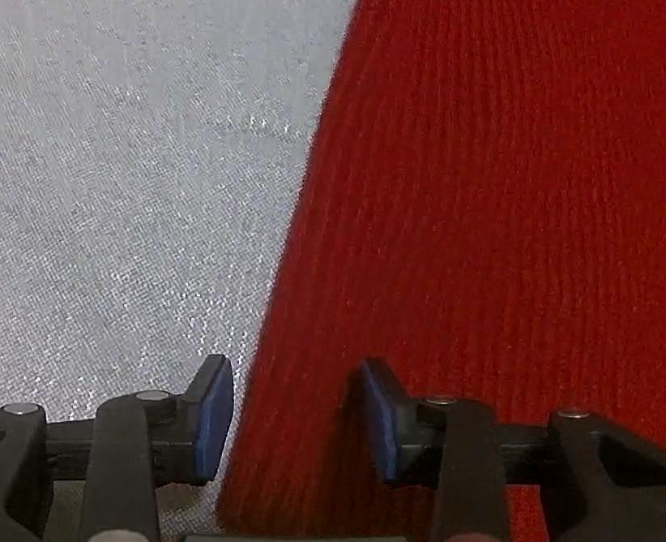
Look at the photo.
As far as I can tell, the point at (415, 340) is 17.3 cm from the camera.
Between the point at (74, 242) and the point at (638, 462), the more distant from the lens is the point at (74, 242).
The point at (420, 20) appears at a camera distance of 22.5 cm.
The photo places the point at (241, 338) at a depth of 18.2 cm.
The segment joining the point at (638, 462) and the point at (420, 20) has a length of 19.2 cm.
Measured from the camera, the point at (0, 106) is 18.4 cm away.
The 3D distance between the point at (0, 106) and the point at (250, 118) comes to 9.1 cm.
